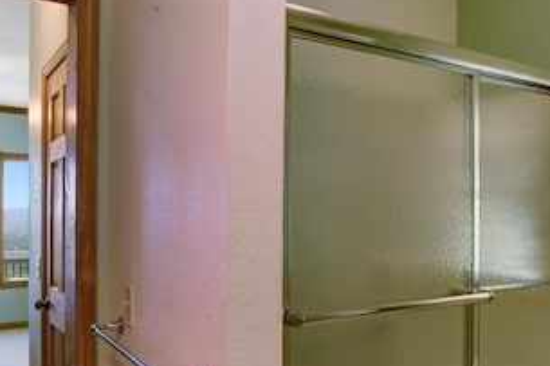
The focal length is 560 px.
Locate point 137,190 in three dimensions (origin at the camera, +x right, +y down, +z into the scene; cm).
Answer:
(-37, 3, 162)

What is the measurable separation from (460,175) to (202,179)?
3.00ft

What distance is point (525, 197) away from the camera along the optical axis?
6.19ft

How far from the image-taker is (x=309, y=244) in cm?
145

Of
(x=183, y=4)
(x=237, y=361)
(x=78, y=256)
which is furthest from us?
(x=78, y=256)

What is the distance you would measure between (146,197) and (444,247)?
0.88 m

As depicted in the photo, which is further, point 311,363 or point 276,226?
point 311,363

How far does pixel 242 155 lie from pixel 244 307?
279 millimetres

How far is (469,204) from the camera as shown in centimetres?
172

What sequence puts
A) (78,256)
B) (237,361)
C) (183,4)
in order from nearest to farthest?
(237,361) < (183,4) < (78,256)

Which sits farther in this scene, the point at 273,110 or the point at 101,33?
the point at 101,33

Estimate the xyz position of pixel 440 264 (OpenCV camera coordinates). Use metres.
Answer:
(0.51, 0.25, 1.66)

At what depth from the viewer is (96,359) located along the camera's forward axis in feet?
6.14

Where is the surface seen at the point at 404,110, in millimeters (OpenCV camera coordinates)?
(384, -209, 1625)

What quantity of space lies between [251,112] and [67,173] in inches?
48.2

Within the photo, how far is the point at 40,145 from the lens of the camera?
309cm

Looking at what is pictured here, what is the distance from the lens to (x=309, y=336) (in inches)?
56.8

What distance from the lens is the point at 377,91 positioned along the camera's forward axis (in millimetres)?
1581

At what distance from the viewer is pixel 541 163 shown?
76.3 inches

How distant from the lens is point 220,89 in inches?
43.0

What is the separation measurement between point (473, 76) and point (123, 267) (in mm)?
1234

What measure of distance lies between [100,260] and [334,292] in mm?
816

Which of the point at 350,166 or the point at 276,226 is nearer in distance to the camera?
the point at 276,226
